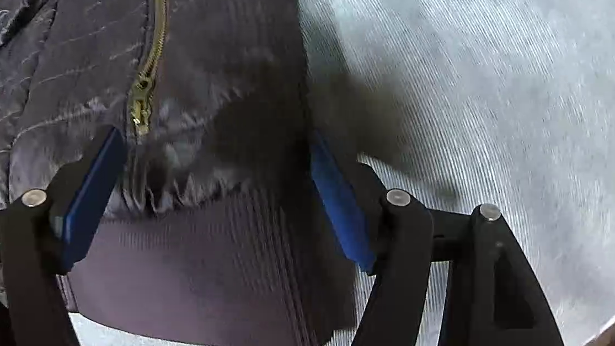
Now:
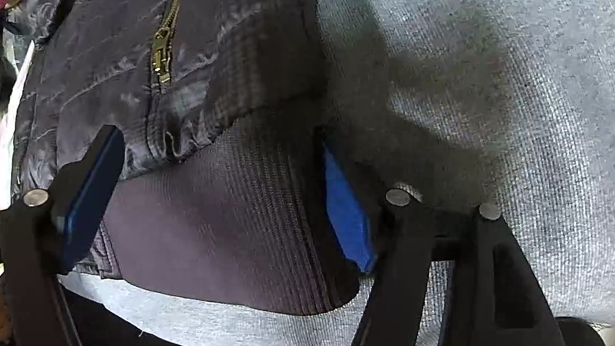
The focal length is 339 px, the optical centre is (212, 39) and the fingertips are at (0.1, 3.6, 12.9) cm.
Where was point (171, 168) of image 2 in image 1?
[147, 223]
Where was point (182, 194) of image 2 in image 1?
[159, 247]
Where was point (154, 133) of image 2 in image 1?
[131, 184]
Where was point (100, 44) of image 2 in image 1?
[67, 75]
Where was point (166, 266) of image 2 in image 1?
[133, 307]
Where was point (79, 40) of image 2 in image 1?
[39, 60]
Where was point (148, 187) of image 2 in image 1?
[119, 236]
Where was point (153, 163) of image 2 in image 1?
[126, 213]
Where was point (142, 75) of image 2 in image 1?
[115, 120]
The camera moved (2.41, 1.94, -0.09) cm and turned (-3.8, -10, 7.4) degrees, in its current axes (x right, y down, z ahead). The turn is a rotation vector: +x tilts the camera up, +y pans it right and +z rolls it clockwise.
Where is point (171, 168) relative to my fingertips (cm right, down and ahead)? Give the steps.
In image 1: (147, 223)
Lens distortion: significant, but it mostly cancels in the depth
Corrected for the turn = (147, 223) rotated by (3.8, 10, -7.4) degrees = (230, 196)
Shift in x = 230 − 171 = 59 px
Pixels from centre = 230 − 212 = 18 px
Depth = (focal length × move right − pixels from centre × move ahead) / shift = (339 × 2.41 − 18 × (-0.09)) / 59 = (816.99 − (-1.62)) / 59 = 818.61 / 59 = 13.9 cm
Right of the camera ≈ -1.8 cm
Down from the camera ≈ 5.6 cm
From the fingertips = (right, down, depth) − fingertips = (-1.8, 5.6, 13.9) − (0.1, 3.6, 12.9) = (-1.9, 2.0, 1.0) cm
Would closing now pinch that exact spot? no
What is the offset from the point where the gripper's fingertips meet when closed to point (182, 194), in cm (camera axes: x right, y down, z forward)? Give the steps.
In image 1: (159, 247)
Lens distortion: significant, but it mostly cancels in the depth
Corrected for the turn = (159, 247) rotated by (3.8, 10, -7.4) degrees = (244, 217)
Shift in x = 244 − 182 = 62 px
Pixels from centre = 244 − 212 = 32 px
Depth = (focal length × move right − pixels from centre × move ahead) / shift = (339 × 2.41 − 32 × (-0.09)) / 62 = (816.99 − (-2.88)) / 62 = 819.87 / 62 = 13.2 cm
Right of the camera ≈ -1.3 cm
Down from the camera ≈ 6.5 cm
From the fingertips = (right, down, depth) − fingertips = (-1.3, 6.5, 13.2) − (0.1, 3.6, 12.9) = (-1.4, 2.9, 0.3) cm
Would closing now pinch that exact spot? no
